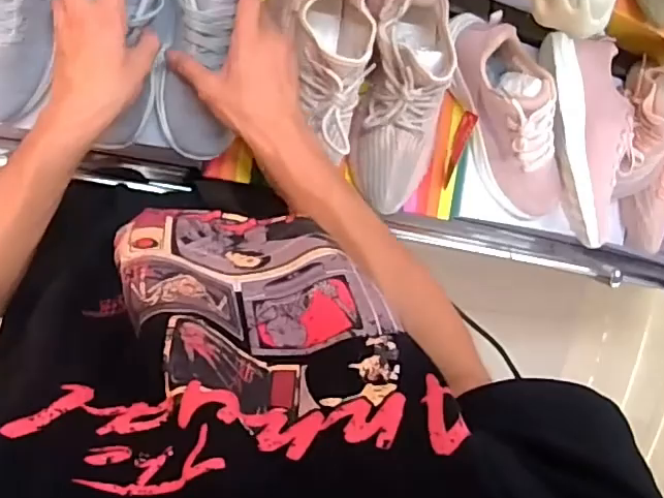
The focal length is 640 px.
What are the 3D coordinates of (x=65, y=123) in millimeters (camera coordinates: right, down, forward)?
(-191, -93, 427)

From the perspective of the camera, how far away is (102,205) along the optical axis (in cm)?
48.8

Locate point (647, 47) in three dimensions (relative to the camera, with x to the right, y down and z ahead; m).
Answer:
(0.417, -0.229, 0.699)

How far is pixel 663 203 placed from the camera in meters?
0.773

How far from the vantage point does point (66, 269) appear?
402 millimetres

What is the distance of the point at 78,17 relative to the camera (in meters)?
0.437

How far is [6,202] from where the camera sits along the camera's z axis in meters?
0.396

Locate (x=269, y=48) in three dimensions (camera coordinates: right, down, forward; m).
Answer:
(-0.045, -0.164, 0.506)

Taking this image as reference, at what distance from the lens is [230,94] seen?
0.496 m

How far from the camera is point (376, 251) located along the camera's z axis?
1.533 ft

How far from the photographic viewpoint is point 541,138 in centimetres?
66.0

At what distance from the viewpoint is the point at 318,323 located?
13.73 inches
